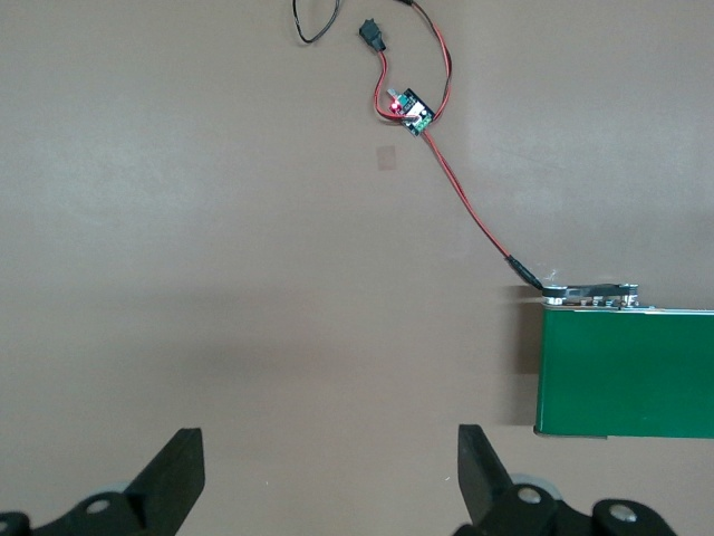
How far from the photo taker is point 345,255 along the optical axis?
56.1 cm

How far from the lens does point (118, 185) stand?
56.2 centimetres

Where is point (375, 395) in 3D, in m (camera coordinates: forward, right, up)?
(0.579, 0.020, -0.165)

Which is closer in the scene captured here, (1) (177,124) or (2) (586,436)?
(2) (586,436)

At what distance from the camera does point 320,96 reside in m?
0.54

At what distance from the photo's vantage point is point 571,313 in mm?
489

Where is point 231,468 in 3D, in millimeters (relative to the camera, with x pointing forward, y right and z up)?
(599, -180, -272)

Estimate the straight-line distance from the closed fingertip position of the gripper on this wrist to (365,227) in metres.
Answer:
0.41

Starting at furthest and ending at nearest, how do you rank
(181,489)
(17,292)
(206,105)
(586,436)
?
(17,292) > (206,105) > (586,436) > (181,489)

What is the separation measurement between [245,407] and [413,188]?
1.208ft

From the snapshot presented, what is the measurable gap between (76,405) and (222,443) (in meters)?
0.21

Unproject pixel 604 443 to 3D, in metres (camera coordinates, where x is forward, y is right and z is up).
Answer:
(0.575, 0.327, -0.229)

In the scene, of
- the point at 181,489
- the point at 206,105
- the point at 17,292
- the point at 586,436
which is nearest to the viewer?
the point at 181,489

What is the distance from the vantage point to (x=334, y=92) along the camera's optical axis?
21.24 inches

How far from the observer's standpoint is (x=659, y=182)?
0.54 meters

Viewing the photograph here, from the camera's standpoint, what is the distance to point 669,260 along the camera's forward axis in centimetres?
54.6

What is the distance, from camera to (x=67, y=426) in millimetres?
601

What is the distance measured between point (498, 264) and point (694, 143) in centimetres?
28.0

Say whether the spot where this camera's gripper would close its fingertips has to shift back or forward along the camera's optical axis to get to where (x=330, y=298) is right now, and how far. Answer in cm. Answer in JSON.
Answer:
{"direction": "forward", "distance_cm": 40.3}

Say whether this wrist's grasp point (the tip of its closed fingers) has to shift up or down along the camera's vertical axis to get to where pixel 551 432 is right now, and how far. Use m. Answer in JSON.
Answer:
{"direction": "down", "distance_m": 0.125}

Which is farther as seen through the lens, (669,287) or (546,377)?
(669,287)

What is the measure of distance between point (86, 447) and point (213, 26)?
59.3 cm

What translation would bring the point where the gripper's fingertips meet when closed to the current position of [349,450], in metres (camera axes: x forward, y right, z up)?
(0.425, -0.004, -0.180)

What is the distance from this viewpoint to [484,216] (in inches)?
21.61

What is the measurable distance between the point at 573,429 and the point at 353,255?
1.102ft

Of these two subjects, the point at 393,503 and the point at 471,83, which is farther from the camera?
the point at 393,503

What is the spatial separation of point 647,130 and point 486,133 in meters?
0.20
